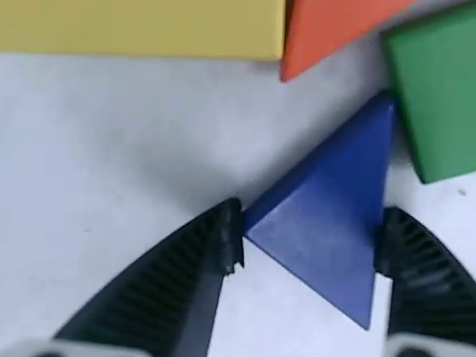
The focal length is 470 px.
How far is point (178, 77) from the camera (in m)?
0.118
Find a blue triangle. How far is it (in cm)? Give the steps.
Position in the image: (316, 221)
Endpoints: (262, 196), (382, 211)
Size in pixels = sqrt((382 - 262)^2 + (211 - 196)^2) = 121 px
Physical size: about 3.3 cm
Depth = focal length * physical size / size in pixels = 470 * 3.3 / 121 = 12.8 cm
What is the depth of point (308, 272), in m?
0.135
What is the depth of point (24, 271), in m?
0.146
